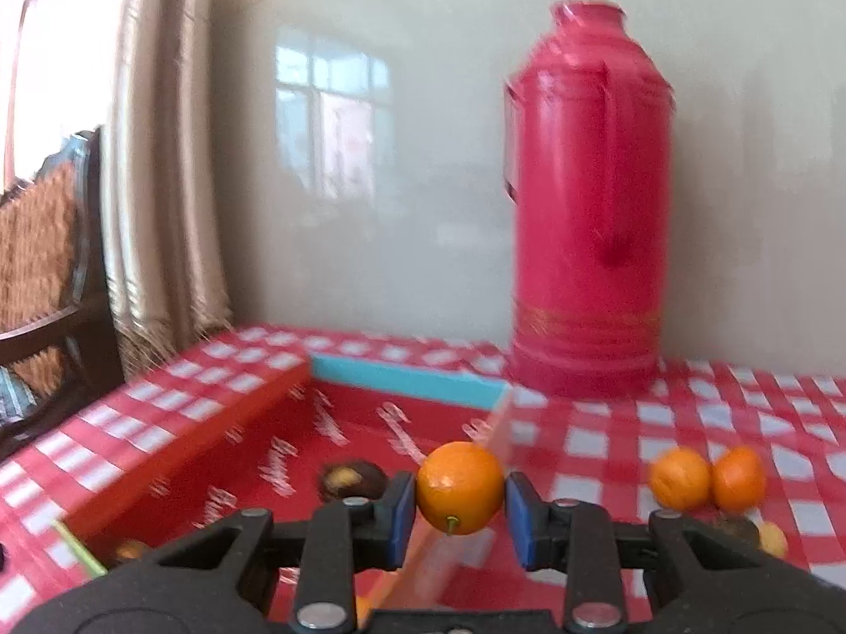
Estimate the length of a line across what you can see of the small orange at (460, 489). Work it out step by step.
Actual size ~ 2.6 cm
Endpoints: (460, 442), (460, 534)
Size in the image = 534 - 442 = 92 px
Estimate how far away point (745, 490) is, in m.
0.22
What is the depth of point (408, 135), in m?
0.47
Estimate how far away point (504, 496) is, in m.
0.12
